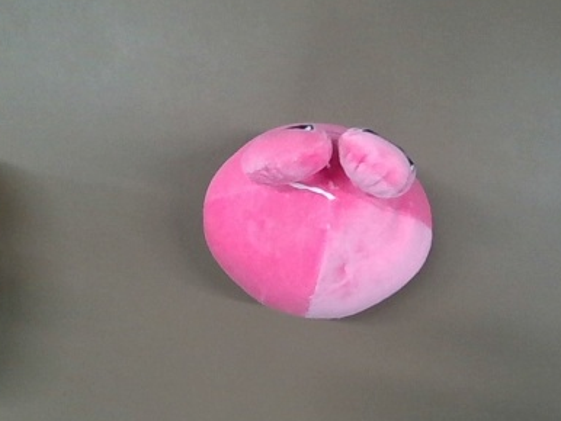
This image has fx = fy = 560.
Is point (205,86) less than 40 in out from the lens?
Yep

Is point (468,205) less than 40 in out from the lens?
Yep

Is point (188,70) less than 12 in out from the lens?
Nope

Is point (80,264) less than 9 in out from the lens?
Nope

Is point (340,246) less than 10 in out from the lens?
Nope

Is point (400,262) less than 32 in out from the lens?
Yep

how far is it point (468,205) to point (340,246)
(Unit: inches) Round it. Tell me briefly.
Around 7 in.

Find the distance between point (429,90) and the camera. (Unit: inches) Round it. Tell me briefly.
About 21 in from the camera.

